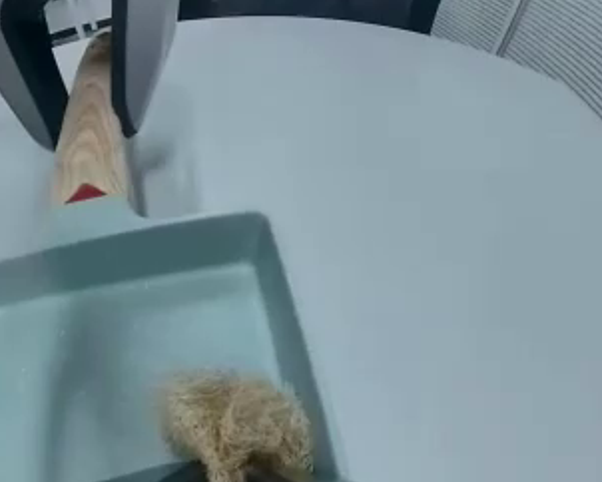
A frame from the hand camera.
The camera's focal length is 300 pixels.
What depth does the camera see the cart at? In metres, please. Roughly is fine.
This photo doesn't show any cart.
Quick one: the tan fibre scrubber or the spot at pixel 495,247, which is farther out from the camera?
My answer is the spot at pixel 495,247.
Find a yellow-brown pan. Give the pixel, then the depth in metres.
This image doesn't seem to have a yellow-brown pan in it.
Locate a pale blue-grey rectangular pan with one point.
90,357
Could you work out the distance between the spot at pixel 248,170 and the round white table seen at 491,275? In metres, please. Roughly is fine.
About 0.16 meters, straight-line.
